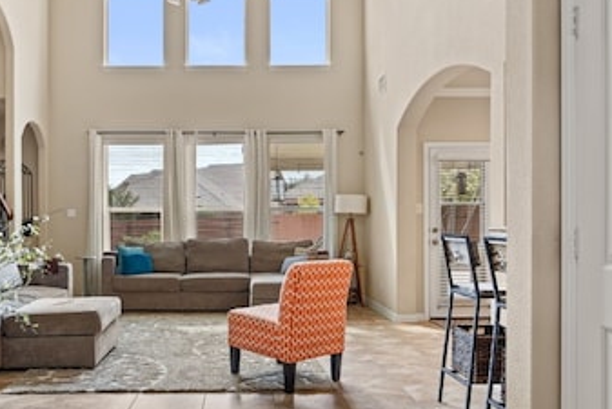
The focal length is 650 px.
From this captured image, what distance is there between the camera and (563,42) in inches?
88.1

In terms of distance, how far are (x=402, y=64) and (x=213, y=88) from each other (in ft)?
9.51

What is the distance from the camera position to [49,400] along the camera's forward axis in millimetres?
3799

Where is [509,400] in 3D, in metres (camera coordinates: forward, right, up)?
(2.41, 0.72, -0.71)

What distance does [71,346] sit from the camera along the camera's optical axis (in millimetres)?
4575

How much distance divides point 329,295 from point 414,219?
3454 millimetres

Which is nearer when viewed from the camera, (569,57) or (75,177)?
(569,57)

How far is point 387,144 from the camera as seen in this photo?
305 inches

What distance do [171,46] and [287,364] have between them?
6073 mm

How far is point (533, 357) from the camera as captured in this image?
2244 mm

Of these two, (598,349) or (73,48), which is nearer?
(598,349)

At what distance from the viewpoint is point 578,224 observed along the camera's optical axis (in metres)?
2.18

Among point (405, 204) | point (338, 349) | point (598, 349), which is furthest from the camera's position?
point (405, 204)

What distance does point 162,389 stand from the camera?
4.07m

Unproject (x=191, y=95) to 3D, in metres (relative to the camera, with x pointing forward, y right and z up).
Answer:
(8.93, -1.61, 1.52)

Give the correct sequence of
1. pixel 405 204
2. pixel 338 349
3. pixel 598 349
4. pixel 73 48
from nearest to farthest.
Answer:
pixel 598 349, pixel 338 349, pixel 405 204, pixel 73 48

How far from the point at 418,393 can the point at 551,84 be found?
2.52 meters

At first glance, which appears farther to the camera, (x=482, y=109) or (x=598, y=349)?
(x=482, y=109)

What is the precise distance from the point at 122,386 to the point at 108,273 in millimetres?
3880

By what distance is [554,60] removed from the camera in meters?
2.26

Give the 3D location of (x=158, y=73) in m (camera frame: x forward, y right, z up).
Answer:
(8.88, -2.06, 1.82)

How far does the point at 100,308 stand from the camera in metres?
4.83

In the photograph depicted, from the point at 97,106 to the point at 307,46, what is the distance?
3.06m
